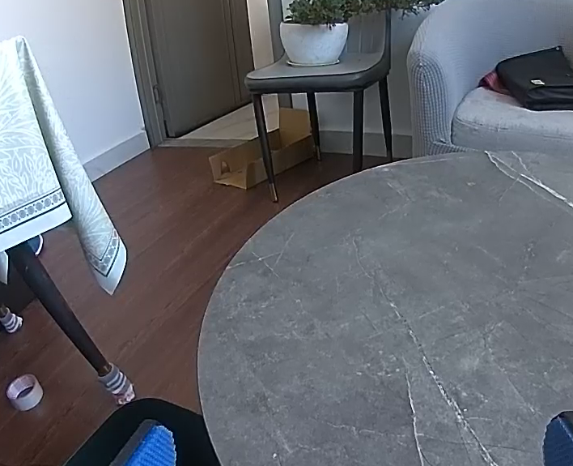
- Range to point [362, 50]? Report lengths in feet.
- around 5.3 feet
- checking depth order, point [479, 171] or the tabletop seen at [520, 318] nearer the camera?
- the tabletop seen at [520, 318]
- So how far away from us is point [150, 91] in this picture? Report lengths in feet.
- around 7.9 feet
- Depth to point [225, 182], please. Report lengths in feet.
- around 6.2 feet
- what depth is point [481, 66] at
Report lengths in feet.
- around 4.4 feet
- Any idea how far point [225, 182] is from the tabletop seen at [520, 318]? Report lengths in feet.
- around 5.5 feet
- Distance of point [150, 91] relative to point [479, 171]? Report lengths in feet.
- around 7.4 feet
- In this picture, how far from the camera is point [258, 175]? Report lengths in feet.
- around 6.0 feet
